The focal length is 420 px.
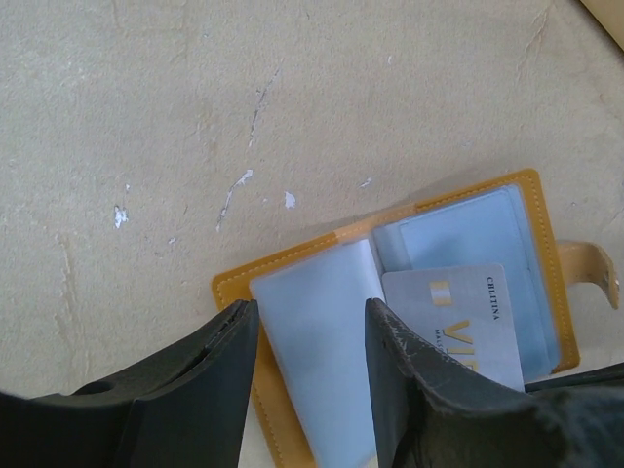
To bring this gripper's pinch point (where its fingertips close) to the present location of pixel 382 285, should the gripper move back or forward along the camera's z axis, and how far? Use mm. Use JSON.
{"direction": "forward", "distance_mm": 31}

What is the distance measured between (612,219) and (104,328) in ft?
0.855

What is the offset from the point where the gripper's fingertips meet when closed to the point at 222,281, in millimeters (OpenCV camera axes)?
(-38, -6, 36)

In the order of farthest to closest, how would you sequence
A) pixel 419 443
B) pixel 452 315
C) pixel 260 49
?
1. pixel 260 49
2. pixel 452 315
3. pixel 419 443

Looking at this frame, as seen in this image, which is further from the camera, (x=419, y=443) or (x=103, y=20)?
(x=103, y=20)

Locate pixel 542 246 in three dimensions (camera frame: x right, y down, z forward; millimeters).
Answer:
(108, 6, 189)

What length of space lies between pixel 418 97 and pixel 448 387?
0.522 feet

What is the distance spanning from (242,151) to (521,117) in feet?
0.463

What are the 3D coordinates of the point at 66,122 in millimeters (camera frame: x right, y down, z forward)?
(-98, -45, 172)

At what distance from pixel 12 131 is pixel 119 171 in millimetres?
41

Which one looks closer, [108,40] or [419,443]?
[419,443]

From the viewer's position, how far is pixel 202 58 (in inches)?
7.08

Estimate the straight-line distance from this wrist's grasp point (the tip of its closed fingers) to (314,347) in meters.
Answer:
0.028

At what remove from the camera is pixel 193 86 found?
0.590 ft

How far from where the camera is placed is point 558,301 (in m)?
0.195

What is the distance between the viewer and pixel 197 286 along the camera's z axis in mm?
183

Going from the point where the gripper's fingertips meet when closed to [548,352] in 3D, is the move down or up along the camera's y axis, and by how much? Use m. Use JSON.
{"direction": "down", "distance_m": 0.030}

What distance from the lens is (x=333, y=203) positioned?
193 millimetres

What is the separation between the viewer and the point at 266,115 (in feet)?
0.609

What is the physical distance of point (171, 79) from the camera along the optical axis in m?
0.178

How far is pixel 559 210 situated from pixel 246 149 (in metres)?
0.164

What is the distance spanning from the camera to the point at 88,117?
17.3 centimetres

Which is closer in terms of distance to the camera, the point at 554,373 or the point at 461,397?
the point at 461,397

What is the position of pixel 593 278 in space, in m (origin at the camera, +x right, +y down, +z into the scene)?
(0.145, 0.023, 0.208)

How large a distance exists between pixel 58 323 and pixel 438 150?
0.184 m

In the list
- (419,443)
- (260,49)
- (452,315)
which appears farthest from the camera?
(260,49)

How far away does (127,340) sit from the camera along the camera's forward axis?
17.9 cm
